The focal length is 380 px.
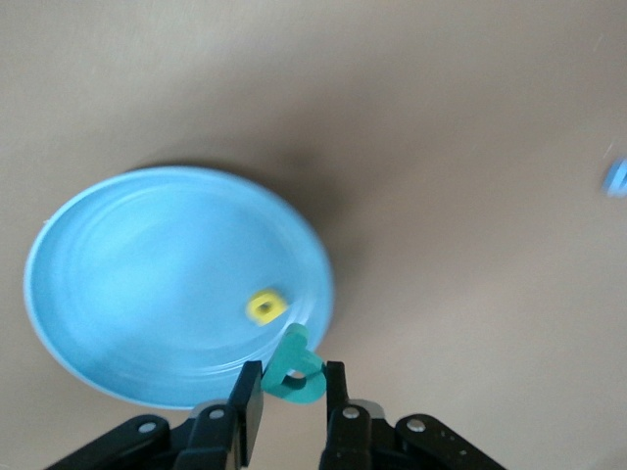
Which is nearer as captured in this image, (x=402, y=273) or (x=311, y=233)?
(x=311, y=233)

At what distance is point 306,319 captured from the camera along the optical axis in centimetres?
29.3

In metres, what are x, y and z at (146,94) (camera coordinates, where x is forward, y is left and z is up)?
(0.220, 0.099, 0.085)

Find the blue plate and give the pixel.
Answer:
(148, 284)

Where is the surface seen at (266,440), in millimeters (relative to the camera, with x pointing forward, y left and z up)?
(363, 48, -193)

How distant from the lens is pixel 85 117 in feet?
0.722

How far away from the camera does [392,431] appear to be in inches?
4.47

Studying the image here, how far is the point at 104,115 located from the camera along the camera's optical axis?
22.1 cm

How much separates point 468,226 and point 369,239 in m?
0.081

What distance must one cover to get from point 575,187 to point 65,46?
1.189 ft

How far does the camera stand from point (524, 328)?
35.9 centimetres

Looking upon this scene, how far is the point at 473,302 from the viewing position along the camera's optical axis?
334 mm

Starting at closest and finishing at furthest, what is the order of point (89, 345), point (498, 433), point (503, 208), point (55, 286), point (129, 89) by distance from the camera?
point (129, 89)
point (55, 286)
point (89, 345)
point (503, 208)
point (498, 433)

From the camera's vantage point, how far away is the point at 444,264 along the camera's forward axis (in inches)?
12.24

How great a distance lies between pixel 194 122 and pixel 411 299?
216mm

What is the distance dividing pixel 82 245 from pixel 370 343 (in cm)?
23.5

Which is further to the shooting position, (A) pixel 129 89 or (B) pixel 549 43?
(B) pixel 549 43

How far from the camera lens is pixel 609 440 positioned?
469 mm
